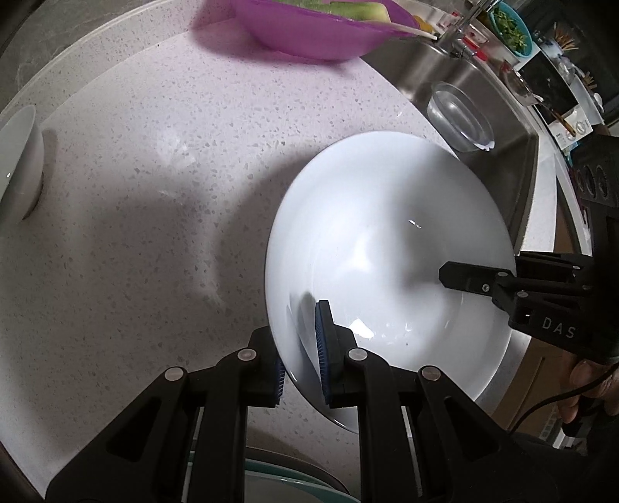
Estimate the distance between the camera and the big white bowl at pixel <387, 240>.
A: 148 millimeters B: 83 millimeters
A
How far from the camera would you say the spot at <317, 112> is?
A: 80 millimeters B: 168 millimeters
B
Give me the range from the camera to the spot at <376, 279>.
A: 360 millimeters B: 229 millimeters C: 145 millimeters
C
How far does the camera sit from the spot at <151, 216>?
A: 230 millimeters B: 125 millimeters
B
